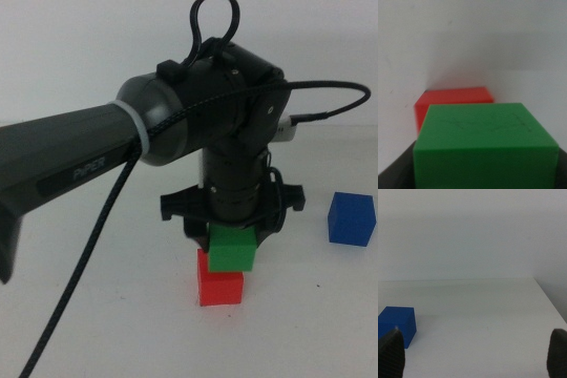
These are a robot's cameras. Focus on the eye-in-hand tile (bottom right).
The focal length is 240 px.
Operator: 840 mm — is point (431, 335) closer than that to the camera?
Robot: Yes.
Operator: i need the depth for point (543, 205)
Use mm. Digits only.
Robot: 594
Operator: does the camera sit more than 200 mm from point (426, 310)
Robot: Yes.
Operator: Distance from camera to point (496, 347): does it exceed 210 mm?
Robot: Yes.
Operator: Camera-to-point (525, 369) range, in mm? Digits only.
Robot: 366
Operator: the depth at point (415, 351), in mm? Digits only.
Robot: 388
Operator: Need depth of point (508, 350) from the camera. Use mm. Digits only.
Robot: 401
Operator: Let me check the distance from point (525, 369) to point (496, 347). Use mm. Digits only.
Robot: 60
